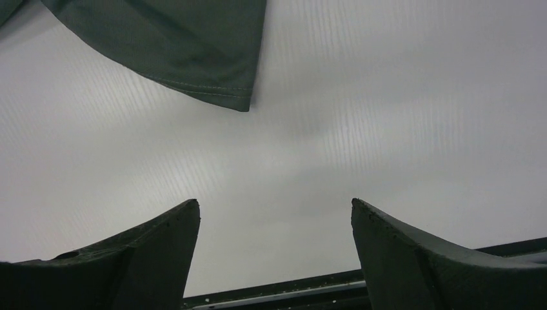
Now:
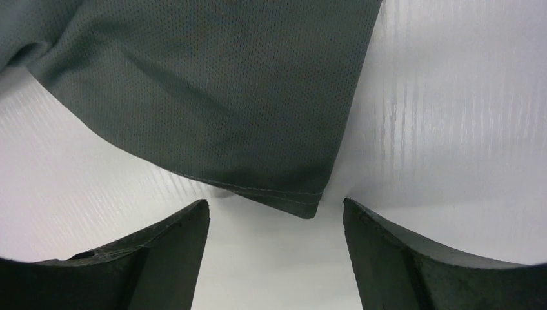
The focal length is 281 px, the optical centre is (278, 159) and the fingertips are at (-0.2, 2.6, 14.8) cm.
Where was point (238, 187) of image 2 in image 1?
[192, 86]
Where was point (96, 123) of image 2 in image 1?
[91, 38]
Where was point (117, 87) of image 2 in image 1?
[107, 12]
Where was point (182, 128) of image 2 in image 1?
[152, 40]
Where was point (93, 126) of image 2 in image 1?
[89, 41]
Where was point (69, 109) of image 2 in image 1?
[72, 30]
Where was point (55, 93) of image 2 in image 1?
[61, 18]
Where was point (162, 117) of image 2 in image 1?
[139, 33]
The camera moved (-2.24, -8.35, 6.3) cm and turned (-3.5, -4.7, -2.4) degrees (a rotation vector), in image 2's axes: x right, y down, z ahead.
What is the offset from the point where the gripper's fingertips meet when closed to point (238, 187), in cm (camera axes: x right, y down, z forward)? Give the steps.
In image 1: (192, 86)
Lens distortion: small
Corrected for the turn = (192, 86) rotated by (3.5, 4.7, 2.4) degrees = (219, 66)
Disparity in y = 66 - 187 = -121 px
Pixels from centre = 66 - 159 = -93 px
Depth = (focal length × move down - pixels from centre × move ahead) / disparity = (281 × (-8.35) - (-93) × 6.3) / (-121) = (-2346.35 - (-585.9)) / (-121) = -1760.45 / (-121) = 14.5 cm
Right of the camera = (x - centre x) × depth / focal length = (238 - 278) × 14.5 / 281 = -2.1 cm
Down from the camera = (y - centre y) × depth / focal length = (187 - 159) × 14.5 / 281 = 1.4 cm
From the fingertips = (right, down, depth) - fingertips = (-2.1, 1.4, 14.5) - (-0.2, 2.6, 14.8) = (-1.9, -1.2, -0.3) cm
Between the fingers? maybe
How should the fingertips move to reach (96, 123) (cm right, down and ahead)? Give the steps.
In image 1: (91, 38)
Lens distortion: small
Corrected for the turn = (91, 38) rotated by (3.5, 4.7, 2.4) degrees = (123, 16)
Disparity in y = 16 - 123 = -107 px
Pixels from centre = 16 - 159 = -143 px
Depth = (focal length × move down - pixels from centre × move ahead) / disparity = (281 × (-8.35) - (-143) × 6.3) / (-107) = (-2346.35 - (-900.9)) / (-107) = -1445.45 / (-107) = 13.5 cm
Right of the camera = (x - centre x) × depth / focal length = (96 - 278) × 13.5 / 281 = -8.7 cm
Down from the camera = (y - centre y) × depth / focal length = (123 - 159) × 13.5 / 281 = -1.7 cm
From the fingertips = (right, down, depth) - fingertips = (-8.7, -1.7, 13.5) - (-0.2, 2.6, 14.8) = (-8.5, -4.3, -1.3) cm
Between the fingers? no
